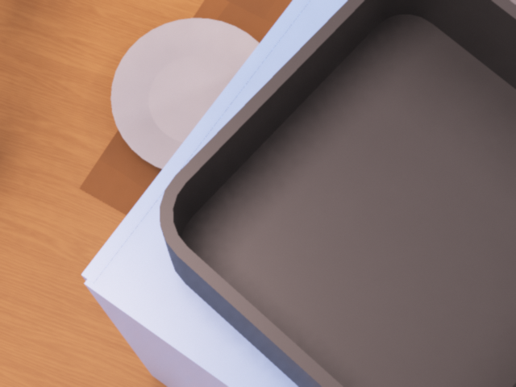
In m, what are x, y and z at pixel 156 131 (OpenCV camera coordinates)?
(-0.123, -0.075, 1.193)

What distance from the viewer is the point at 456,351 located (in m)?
0.631

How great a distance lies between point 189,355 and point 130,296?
5.5cm

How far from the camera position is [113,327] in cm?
112.8

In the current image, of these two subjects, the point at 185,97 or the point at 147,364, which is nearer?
the point at 147,364

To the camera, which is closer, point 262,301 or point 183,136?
point 262,301

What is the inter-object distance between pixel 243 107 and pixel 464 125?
16.9cm

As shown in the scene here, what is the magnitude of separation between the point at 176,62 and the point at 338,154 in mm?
590

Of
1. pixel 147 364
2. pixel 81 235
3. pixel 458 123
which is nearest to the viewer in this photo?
pixel 458 123

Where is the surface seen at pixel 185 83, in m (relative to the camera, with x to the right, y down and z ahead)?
(-0.089, -0.136, 1.215)

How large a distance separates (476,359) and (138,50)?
0.710 metres

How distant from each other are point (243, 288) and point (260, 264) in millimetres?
19

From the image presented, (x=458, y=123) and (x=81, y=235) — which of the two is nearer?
(x=458, y=123)

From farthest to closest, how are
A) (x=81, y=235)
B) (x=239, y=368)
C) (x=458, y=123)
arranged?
(x=81, y=235), (x=458, y=123), (x=239, y=368)

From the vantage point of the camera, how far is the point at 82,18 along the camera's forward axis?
1.245 m

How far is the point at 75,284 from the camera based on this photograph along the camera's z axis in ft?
3.749

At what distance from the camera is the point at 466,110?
26.81 inches

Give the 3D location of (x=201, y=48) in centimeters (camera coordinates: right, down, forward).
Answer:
(-7.0, -18.0, 122.6)

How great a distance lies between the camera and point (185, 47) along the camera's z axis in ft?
4.019

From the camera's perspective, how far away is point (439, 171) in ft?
2.190

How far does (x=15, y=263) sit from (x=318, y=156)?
58.8 centimetres

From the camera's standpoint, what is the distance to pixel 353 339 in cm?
63.3

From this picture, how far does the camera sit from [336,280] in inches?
25.36
